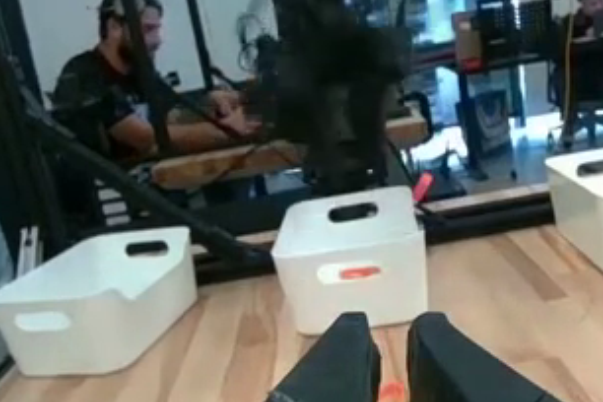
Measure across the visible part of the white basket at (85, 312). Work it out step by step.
Physical span ≈ 19.6 cm
Edge pixels: (9, 351), (191, 260)
Span in the image = √((191 − 9)² + (351 − 260)²) = 203 px
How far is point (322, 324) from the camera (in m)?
0.577
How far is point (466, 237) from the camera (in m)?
0.774
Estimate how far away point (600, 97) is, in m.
3.541
